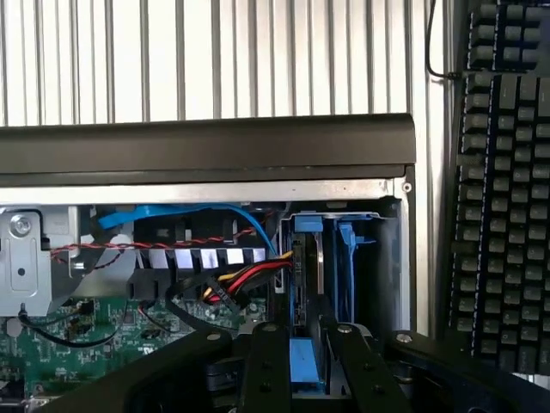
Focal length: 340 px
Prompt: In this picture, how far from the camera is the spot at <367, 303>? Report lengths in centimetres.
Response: 23.9

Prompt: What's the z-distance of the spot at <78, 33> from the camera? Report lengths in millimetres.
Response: 368

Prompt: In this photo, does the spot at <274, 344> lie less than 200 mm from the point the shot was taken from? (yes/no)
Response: Yes

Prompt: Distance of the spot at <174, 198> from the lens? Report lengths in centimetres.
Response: 18.9

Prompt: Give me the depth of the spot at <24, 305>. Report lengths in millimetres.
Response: 267

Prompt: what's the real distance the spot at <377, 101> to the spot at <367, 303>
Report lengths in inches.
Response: 8.6

